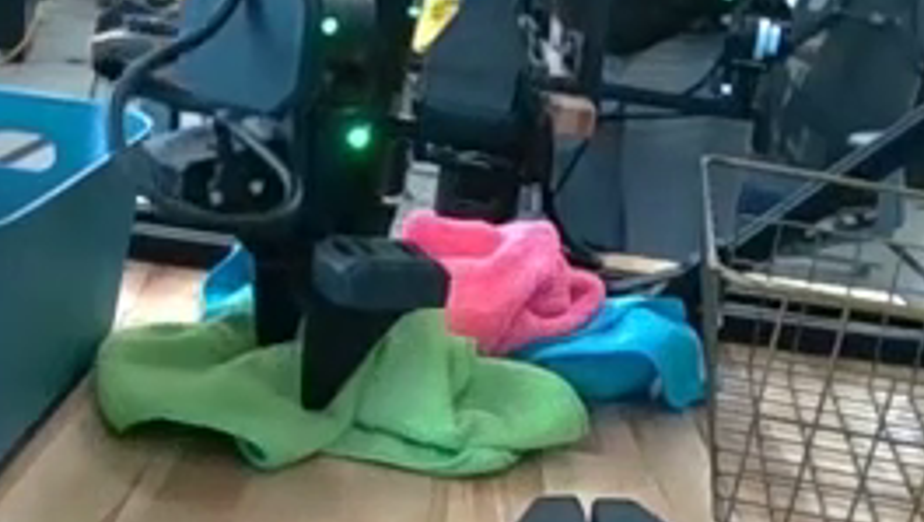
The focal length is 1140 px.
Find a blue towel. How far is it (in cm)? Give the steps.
Location: (631, 355)
Endpoints: (519, 353), (701, 353)
Size in pixels = 701 - 519 = 182 px
Real size ~ 10.1 cm
Distance from the camera = focal length * real size / size in pixels = 1140 * 10.1 / 182 = 63.3 cm
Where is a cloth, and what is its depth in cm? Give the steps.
Location: (442, 415)
Endpoints: (99, 394), (575, 394)
Size in pixels = 575 - 99 = 476 px
Real size ~ 22.6 cm
Distance from the camera = focal length * real size / size in pixels = 1140 * 22.6 / 476 = 54.1 cm
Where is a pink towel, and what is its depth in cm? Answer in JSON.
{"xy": [523, 296], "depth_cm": 62.8}
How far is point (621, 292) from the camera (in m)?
0.760
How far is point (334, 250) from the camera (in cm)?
49.3
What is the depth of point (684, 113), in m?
1.926
